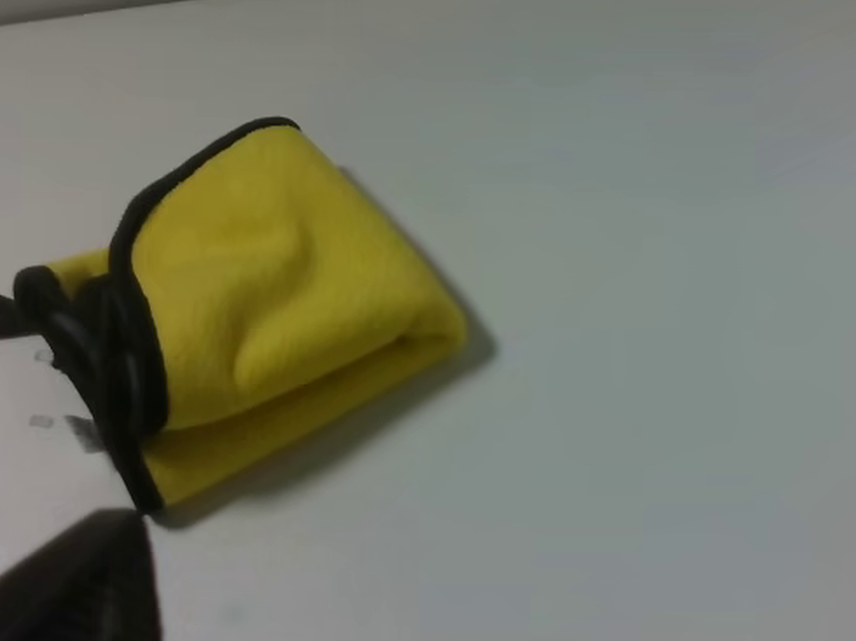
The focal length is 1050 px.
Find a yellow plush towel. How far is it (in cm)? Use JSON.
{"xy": [259, 325], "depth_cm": 40.5}
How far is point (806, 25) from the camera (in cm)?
57.4
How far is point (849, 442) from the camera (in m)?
0.407
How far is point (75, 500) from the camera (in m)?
0.427
